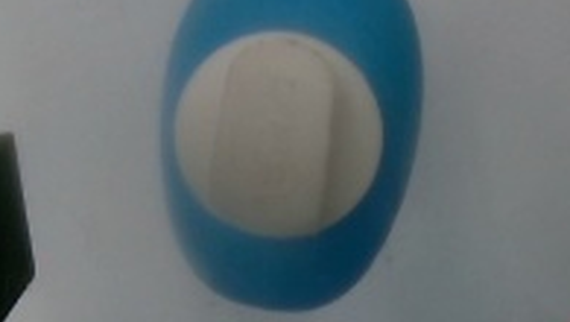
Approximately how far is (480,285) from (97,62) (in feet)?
0.671

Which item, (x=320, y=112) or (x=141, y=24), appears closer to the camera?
(x=320, y=112)

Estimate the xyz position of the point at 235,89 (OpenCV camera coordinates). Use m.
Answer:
(-0.008, -0.011, 0.095)

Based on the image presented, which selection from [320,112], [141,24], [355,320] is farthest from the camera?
[355,320]

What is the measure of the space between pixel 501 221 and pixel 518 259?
2.0 cm

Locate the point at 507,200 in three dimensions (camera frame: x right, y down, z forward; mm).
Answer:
(100, 18, 288)

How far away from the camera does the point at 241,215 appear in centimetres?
10.1

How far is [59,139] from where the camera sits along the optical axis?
0.298 m

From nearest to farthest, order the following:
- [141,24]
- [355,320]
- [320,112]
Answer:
[320,112] → [141,24] → [355,320]

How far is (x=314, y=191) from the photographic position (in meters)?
0.098

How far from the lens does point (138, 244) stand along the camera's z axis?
30.6cm

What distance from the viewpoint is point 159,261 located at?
307mm

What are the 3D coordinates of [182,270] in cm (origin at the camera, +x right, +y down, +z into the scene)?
(-4.9, 5.3, 30.7)

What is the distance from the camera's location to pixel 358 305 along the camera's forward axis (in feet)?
0.998

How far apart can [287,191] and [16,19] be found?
237mm

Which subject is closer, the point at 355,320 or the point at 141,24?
the point at 141,24

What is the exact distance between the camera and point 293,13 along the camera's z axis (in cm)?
10.7

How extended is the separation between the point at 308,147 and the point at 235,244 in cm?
2.2

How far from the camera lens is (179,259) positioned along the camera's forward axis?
306 mm

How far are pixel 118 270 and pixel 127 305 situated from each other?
18 millimetres

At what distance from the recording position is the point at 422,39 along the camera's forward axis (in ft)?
0.905

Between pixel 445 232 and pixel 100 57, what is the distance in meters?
0.177

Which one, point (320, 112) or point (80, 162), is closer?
point (320, 112)
